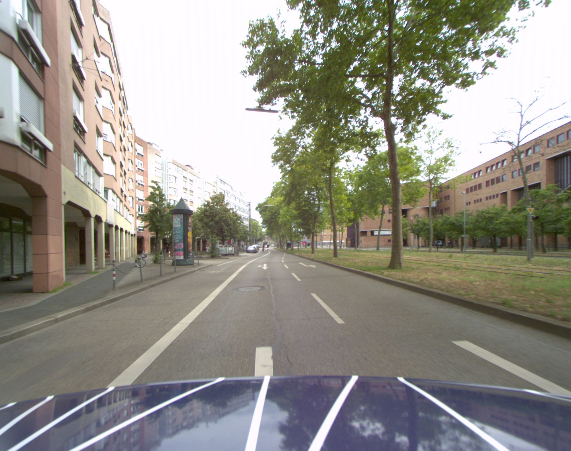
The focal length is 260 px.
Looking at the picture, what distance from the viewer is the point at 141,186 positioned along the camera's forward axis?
45.6 meters

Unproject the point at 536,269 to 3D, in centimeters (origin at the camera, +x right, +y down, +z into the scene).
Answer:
(1253, 228, 1381)

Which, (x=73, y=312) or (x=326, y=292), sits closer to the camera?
(x=73, y=312)

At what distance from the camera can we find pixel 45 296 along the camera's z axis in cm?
758

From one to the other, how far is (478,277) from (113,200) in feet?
83.5

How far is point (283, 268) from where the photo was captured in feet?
57.9

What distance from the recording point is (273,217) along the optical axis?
53928 mm

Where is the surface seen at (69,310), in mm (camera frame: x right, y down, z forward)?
(-5771, 2250, 6368)

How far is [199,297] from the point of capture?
8245mm

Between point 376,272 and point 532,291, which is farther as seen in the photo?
point 376,272

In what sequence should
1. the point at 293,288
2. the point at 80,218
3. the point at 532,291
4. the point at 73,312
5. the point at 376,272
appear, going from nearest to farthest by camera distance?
1. the point at 73,312
2. the point at 532,291
3. the point at 293,288
4. the point at 376,272
5. the point at 80,218

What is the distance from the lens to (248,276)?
45.0 ft

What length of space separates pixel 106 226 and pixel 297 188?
18413 mm

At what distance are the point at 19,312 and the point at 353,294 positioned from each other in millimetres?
9133

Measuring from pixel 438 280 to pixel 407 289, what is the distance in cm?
223

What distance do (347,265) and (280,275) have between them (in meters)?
4.78

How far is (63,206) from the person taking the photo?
9.59 meters

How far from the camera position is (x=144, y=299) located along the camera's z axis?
26.7 ft

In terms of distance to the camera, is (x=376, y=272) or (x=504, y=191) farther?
(x=504, y=191)

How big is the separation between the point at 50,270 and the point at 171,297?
4032mm

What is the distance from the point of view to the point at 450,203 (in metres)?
84.5

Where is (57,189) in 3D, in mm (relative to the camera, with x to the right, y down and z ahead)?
(-8225, -1291, 8912)

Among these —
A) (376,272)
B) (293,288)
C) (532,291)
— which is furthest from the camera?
(376,272)
